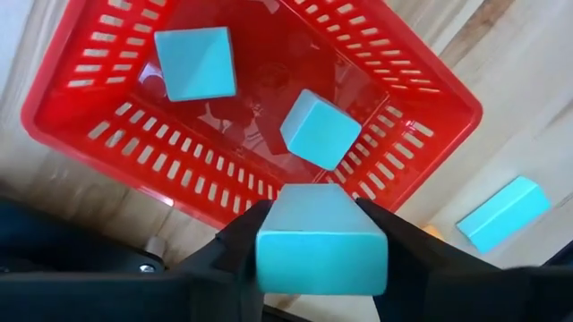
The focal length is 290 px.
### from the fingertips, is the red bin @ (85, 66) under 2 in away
No.

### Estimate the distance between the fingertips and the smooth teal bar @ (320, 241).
45 mm.

